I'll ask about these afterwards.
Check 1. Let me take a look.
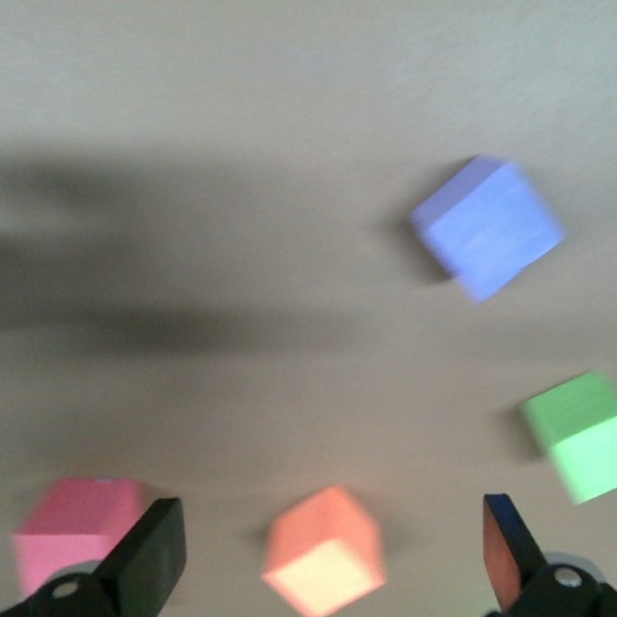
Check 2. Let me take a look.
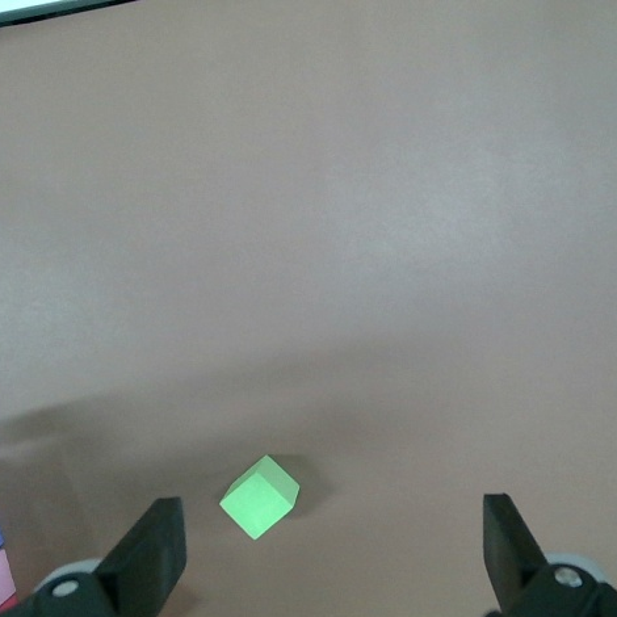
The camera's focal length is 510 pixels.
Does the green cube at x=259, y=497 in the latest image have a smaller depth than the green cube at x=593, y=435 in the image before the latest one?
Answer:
no
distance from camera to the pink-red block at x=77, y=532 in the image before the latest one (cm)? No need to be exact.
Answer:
34
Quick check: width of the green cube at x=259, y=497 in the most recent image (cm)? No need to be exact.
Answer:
8
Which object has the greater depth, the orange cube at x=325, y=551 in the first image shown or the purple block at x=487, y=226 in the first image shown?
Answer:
orange cube
